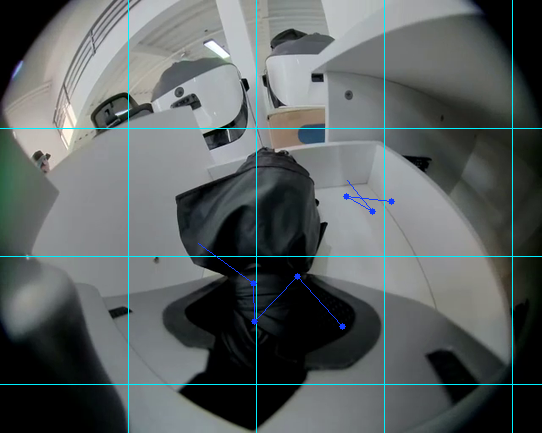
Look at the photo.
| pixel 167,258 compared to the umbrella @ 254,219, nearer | the umbrella @ 254,219 |
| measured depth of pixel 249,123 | 649mm |
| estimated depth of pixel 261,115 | 878mm |
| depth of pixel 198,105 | 469mm |
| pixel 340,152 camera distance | 177mm |
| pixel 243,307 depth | 74mm |
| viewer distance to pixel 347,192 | 203mm |
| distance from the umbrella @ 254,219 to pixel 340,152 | 184mm |
